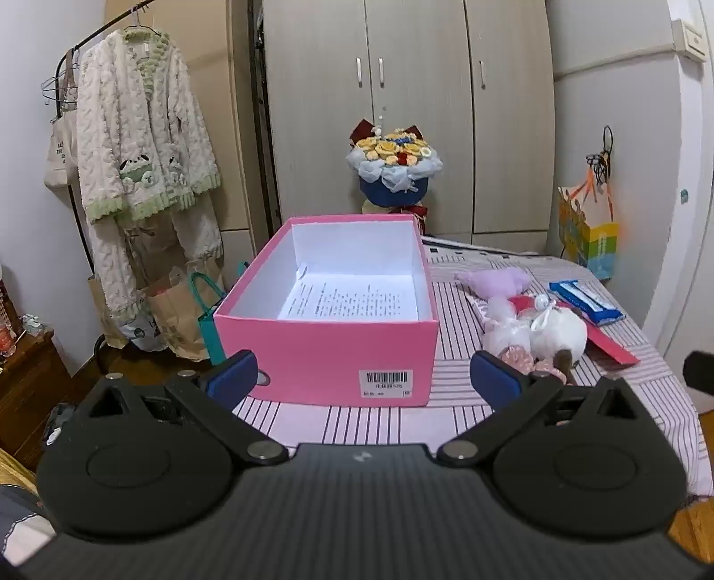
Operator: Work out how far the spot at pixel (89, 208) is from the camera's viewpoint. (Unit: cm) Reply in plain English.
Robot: 67.0 cm or so.
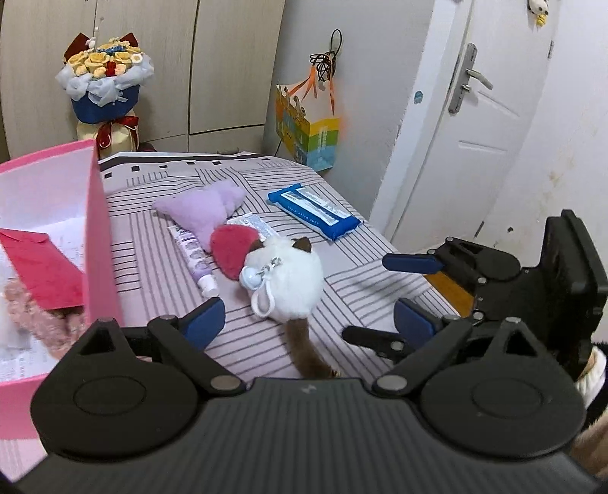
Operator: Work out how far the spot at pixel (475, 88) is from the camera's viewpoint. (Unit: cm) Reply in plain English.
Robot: 66.7 cm or so.
